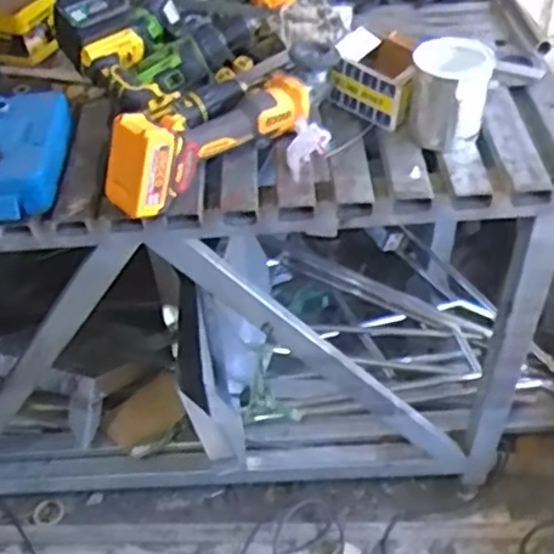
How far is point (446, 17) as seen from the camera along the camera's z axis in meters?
1.296

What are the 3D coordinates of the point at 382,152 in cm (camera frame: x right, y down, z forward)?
(15.0, -17.6, 107.5)

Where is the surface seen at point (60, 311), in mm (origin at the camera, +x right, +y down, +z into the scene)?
(-336, 55, 1112)

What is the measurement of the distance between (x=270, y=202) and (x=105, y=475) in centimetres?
78.7

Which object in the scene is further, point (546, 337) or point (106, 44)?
point (546, 337)

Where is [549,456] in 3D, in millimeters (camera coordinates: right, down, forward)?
(612, 404, 1615)

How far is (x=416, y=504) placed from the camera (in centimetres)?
157.1

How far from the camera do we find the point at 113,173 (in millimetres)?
929

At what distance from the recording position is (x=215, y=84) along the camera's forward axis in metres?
1.153

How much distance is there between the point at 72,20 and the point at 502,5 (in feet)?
2.326

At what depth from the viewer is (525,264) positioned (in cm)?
110.5

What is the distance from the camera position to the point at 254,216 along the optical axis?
98.3cm

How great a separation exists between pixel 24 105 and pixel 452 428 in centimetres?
100.2

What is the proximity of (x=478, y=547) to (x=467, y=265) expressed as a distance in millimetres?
783

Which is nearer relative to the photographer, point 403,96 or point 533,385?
point 403,96

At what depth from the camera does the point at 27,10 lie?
1.265 m

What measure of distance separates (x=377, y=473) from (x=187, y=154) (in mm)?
843

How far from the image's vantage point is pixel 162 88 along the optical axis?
1.109m

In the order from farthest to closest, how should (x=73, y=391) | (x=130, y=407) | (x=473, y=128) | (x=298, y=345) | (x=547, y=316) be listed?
(x=547, y=316) → (x=130, y=407) → (x=73, y=391) → (x=298, y=345) → (x=473, y=128)

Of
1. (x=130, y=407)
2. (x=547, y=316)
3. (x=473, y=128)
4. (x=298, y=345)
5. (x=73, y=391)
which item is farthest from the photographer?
(x=547, y=316)

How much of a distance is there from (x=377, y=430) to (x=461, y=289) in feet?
1.759

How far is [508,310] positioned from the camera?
3.864 feet

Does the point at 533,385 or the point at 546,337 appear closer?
the point at 533,385
